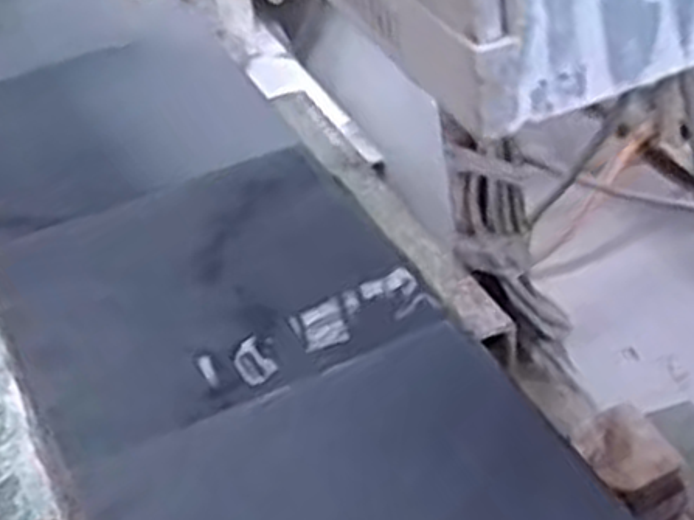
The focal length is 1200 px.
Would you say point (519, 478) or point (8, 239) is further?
point (8, 239)

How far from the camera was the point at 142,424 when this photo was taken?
36.52 inches

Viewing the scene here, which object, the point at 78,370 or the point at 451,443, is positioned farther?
the point at 78,370

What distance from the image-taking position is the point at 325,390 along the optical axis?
35.62 inches

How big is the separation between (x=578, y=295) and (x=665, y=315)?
0.161 m

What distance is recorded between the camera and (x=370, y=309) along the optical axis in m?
0.971

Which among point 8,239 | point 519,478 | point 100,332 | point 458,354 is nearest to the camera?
point 519,478

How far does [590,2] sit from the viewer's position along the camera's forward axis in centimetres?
48.3

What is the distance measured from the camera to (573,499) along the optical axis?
2.652 feet

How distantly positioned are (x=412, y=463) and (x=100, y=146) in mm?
572

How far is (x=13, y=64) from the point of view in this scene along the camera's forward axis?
139.5 cm

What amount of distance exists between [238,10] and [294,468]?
0.831m

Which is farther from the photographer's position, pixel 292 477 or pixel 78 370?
pixel 78 370

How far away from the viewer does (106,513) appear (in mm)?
847

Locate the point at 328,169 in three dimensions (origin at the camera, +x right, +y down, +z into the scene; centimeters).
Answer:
(-1.7, -8.7, 117.6)

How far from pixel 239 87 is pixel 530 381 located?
44.0cm

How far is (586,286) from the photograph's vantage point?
215.4 centimetres

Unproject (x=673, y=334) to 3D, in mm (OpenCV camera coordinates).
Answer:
(577, 135, 2090)

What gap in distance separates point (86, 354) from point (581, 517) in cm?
41.9

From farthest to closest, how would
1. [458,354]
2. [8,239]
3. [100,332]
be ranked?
[8,239]
[100,332]
[458,354]

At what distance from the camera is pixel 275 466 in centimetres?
84.7

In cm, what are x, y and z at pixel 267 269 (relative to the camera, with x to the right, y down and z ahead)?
(-6.5, 0.7, 104.2)

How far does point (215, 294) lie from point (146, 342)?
7.1 cm
